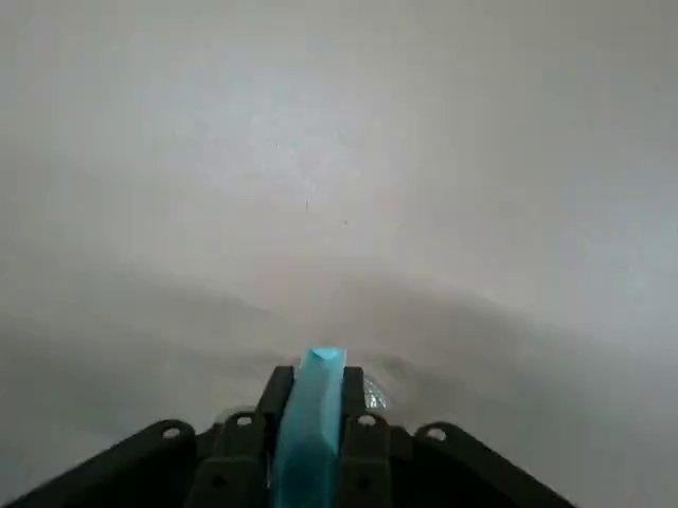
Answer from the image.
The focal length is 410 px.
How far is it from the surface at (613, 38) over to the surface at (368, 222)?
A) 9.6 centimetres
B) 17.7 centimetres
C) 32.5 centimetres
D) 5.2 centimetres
B)

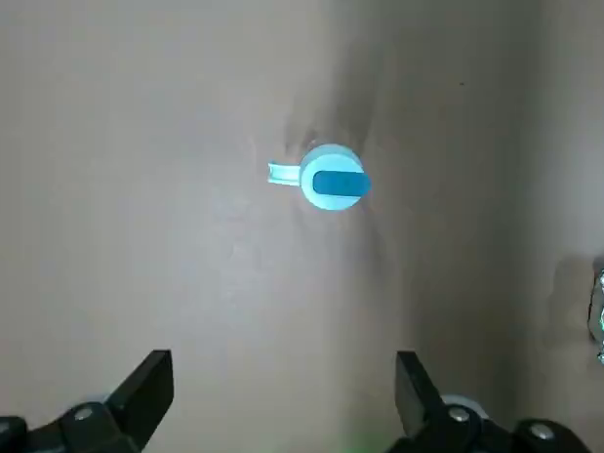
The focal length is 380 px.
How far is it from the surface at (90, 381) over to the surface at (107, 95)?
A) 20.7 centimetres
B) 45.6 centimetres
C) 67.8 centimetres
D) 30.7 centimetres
B)

